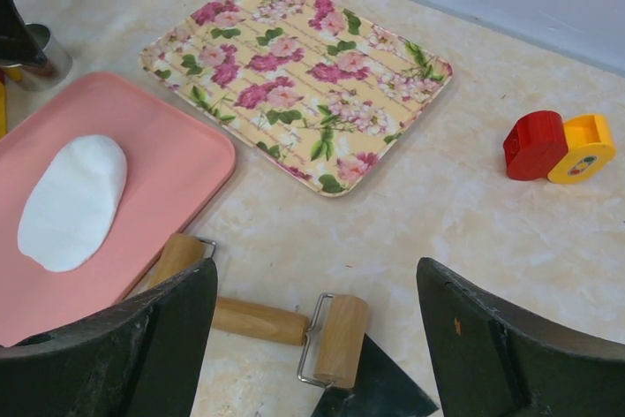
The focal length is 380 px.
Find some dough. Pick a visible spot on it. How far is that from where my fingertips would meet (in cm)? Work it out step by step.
Where the fingertips would meet: pixel (317, 267), depth ≈ 14.9 cm
Dough: pixel (73, 199), depth ≈ 35.1 cm
Ahead = object depth - fingertip depth = 35.1 - 14.9 = 20.2 cm
Right of the fingertips ≈ -23.2 cm
Down from the fingertips ≈ -3.5 cm
Straight-line distance = √(ahead² + right² + down²) = √(20.2² + (-23.2)² + (-3.5)²) = 31.0 cm
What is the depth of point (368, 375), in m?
0.292
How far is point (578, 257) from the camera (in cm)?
32.9
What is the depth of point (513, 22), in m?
0.458
